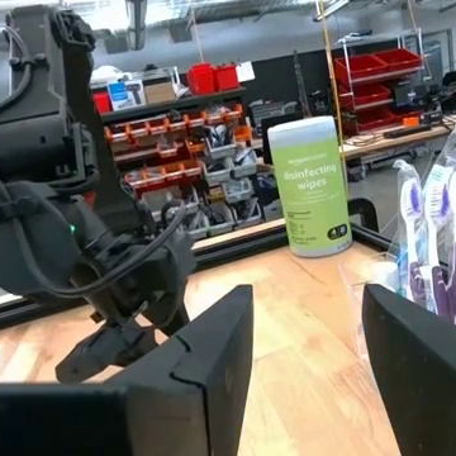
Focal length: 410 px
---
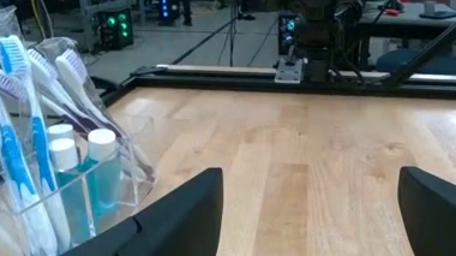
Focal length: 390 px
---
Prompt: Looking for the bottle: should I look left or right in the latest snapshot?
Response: left

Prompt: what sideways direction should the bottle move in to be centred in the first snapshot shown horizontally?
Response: left

